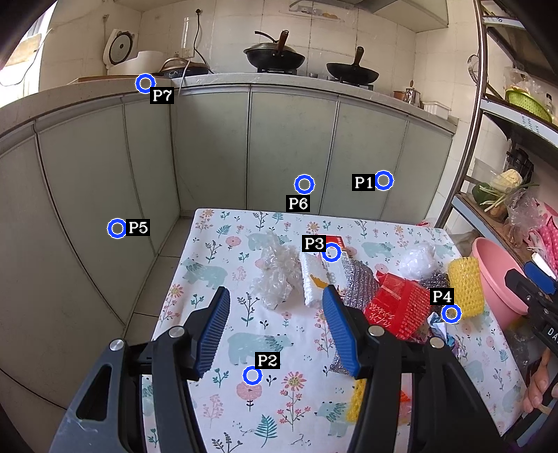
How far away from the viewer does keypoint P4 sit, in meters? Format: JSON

{"estimate_m": 0.231}

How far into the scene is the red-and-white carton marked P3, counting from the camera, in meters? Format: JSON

{"estimate_m": 0.285}

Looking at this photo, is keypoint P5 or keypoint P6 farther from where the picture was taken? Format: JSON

{"estimate": "keypoint P6"}

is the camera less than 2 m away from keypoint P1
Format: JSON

{"estimate": true}

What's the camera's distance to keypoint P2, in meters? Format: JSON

{"estimate_m": 0.172}

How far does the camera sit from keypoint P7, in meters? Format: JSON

{"estimate_m": 0.505}

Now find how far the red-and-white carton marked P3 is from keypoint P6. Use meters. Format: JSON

{"estimate_m": 0.833}

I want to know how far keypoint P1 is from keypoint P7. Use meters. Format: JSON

{"estimate_m": 1.208}

